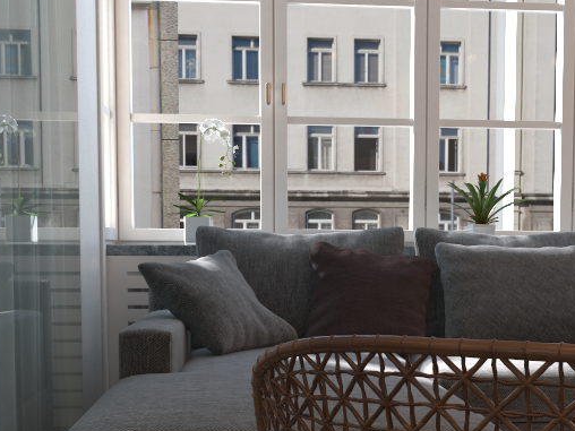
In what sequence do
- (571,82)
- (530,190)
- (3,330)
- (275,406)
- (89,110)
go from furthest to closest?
(530,190) → (571,82) → (89,110) → (3,330) → (275,406)

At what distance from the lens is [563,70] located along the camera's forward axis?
15.1 ft

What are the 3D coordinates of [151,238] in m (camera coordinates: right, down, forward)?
(-0.60, 0.10, 4.51)

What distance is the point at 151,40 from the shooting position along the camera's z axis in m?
61.6

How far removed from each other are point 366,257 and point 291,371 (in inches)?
112

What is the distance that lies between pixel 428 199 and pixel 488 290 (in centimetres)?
92

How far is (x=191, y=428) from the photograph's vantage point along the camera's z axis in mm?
2080

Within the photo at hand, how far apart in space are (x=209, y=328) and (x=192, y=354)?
228 millimetres

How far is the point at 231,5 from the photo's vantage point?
61.7m

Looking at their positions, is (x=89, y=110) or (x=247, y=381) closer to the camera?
(x=247, y=381)

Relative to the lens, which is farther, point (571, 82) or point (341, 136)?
point (341, 136)

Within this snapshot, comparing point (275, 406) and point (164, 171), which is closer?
point (275, 406)

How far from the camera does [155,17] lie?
6158 centimetres

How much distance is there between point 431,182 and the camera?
4.57 meters

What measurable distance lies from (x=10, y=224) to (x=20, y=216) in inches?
4.5

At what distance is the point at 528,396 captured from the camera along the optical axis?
32.2 inches

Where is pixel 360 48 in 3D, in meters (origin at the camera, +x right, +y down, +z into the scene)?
(4.31, -9.69, 59.66)

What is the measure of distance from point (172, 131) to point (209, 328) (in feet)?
192

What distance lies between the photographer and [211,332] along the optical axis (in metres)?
3.36

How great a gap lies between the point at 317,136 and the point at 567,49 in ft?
183

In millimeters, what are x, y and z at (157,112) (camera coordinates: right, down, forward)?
(-7669, -6043, 61606)

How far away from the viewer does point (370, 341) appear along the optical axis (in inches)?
35.4

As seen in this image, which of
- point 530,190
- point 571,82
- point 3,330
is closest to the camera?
point 3,330
